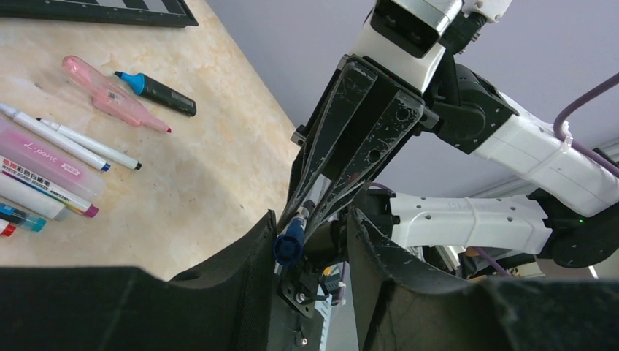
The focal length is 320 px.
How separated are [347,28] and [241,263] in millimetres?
609

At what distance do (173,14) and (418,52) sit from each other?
0.369 metres

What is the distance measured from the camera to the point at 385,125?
0.208 m

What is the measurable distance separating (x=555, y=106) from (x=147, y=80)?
27.22 inches

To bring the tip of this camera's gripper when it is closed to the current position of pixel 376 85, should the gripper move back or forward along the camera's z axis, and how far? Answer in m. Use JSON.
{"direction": "forward", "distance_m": 0.061}

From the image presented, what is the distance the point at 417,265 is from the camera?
0.273 ft

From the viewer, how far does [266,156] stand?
51.8 cm

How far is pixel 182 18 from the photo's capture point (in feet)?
1.438

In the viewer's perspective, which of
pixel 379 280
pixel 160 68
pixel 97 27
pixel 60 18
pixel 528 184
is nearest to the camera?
pixel 379 280

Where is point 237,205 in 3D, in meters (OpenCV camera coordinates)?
(-0.101, 0.039, 0.413)

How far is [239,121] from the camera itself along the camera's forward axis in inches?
19.51

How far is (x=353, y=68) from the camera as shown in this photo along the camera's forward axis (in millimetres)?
201

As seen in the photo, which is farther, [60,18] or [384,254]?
[60,18]

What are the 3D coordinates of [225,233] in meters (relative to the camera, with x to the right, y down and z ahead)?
(-0.106, 0.069, 0.373)

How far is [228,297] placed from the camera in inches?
2.28

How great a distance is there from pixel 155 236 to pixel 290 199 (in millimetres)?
163

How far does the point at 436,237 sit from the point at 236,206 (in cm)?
26.5

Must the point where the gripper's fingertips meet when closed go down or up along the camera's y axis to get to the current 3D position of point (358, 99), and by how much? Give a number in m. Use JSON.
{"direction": "up", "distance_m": 0.069}

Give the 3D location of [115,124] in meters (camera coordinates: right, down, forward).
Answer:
(-0.196, -0.050, 0.309)

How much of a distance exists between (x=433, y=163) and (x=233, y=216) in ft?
1.652

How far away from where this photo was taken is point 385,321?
0.072 m

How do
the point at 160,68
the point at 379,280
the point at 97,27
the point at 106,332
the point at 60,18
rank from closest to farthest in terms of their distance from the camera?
the point at 106,332 → the point at 379,280 → the point at 60,18 → the point at 97,27 → the point at 160,68

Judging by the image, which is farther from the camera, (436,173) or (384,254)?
(436,173)

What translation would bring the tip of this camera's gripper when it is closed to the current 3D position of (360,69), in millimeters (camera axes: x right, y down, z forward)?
(29, -87, 53)

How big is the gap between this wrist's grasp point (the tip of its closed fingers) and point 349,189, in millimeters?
74

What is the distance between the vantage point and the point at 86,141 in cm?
26.9

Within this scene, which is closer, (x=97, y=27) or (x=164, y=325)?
(x=164, y=325)
